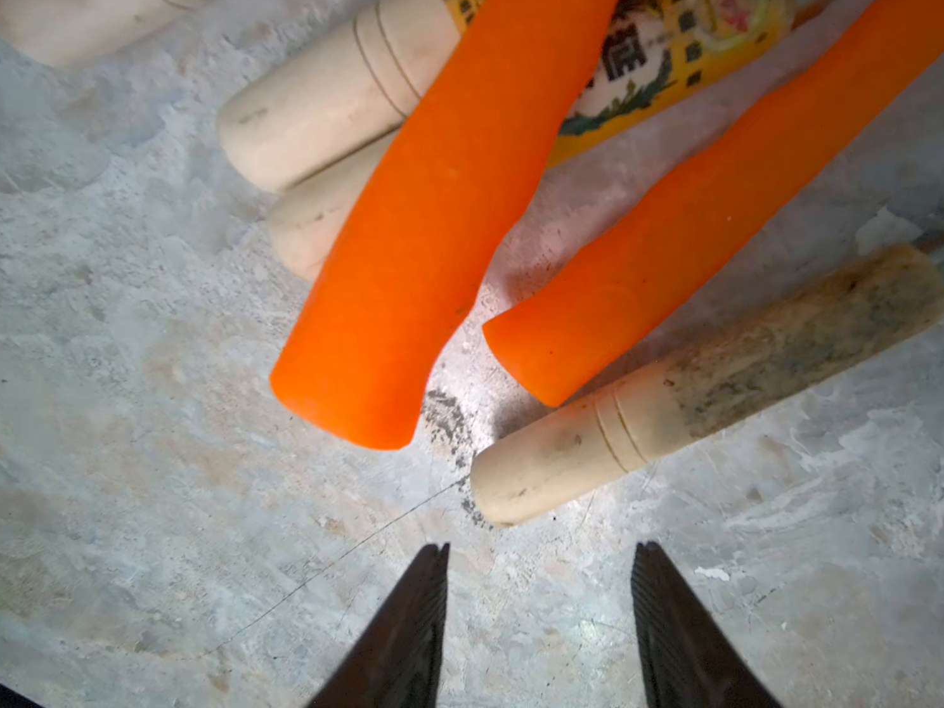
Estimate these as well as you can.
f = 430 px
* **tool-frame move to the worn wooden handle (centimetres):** 4.6 right, then 3.0 up, then 2.6 forward
